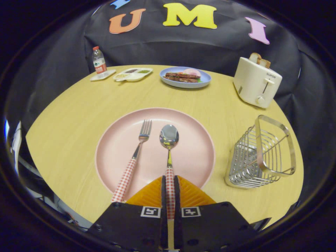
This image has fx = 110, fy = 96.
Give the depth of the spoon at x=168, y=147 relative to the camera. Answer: The distance between the lens and the spoon at x=168, y=147 is 19.0 cm.
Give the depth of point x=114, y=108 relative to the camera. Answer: The distance between the lens and point x=114, y=108 is 28.0 cm.
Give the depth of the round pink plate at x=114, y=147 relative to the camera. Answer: The distance between the lens and the round pink plate at x=114, y=147 is 18.7 cm.
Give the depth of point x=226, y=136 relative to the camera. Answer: The distance between the lens and point x=226, y=136 is 21.6 cm.
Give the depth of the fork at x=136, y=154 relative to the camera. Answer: The distance between the lens and the fork at x=136, y=154 is 17.5 cm.
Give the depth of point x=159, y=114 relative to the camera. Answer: The distance between the lens and point x=159, y=114 is 23.6 cm.
